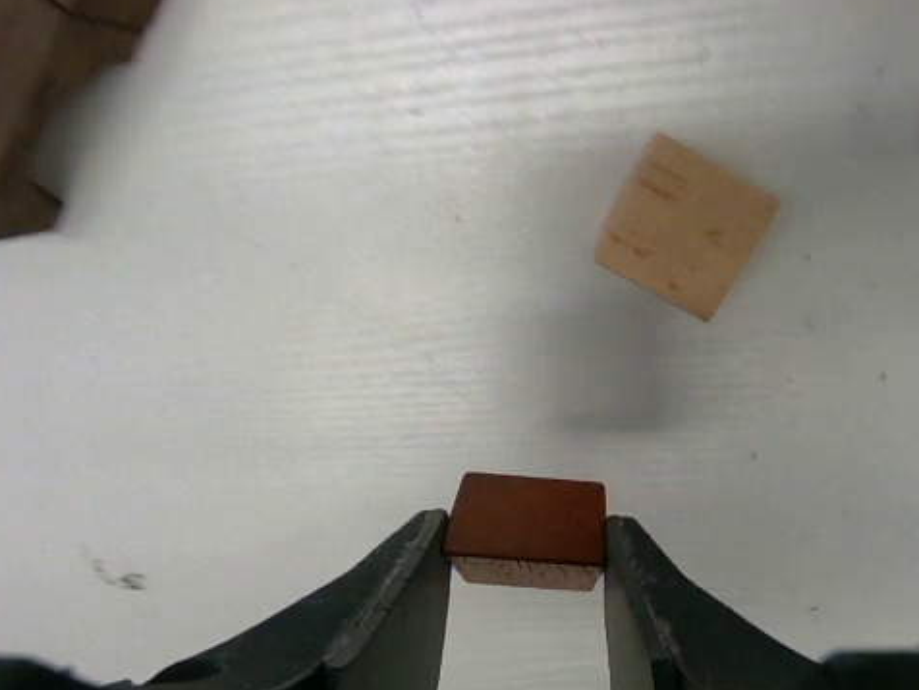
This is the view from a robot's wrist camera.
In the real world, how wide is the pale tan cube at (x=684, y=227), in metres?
0.030 metres

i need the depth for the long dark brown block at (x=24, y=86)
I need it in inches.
6.1 inches

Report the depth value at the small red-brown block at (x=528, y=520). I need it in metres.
0.146 metres

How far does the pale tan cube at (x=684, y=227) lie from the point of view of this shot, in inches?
6.3 inches

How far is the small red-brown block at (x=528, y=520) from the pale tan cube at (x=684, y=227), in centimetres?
7.0 centimetres

